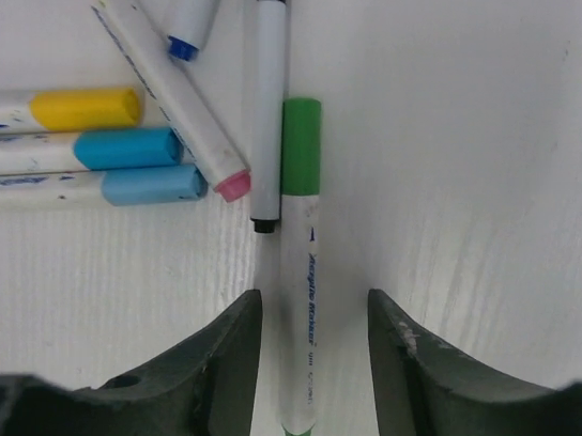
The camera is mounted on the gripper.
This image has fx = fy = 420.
Question: Can you estimate how long the blue cap at [146, 186] is? Give it in centimetres. A rough figure will do. Leave out the unit.
Answer: 3

Question: need width of the blue cap at [146, 186]
Give it in centimetres. A rough figure will do. Leave out the unit.
Answer: 1

